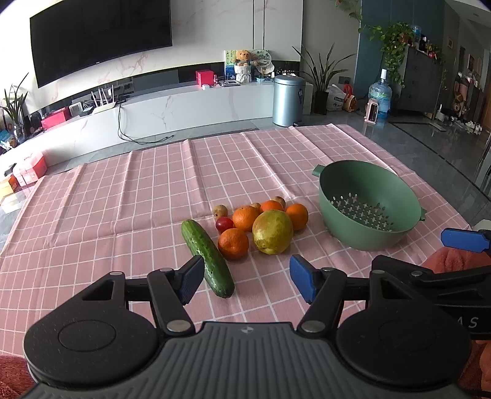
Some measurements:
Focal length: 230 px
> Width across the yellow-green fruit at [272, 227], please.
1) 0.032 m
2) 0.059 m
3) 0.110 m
2)
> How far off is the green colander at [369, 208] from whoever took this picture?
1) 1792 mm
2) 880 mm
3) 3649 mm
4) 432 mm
4)
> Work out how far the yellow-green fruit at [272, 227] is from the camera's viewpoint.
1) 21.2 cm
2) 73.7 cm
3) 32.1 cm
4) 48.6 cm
3)
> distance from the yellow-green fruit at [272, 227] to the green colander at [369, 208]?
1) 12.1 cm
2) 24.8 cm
2)
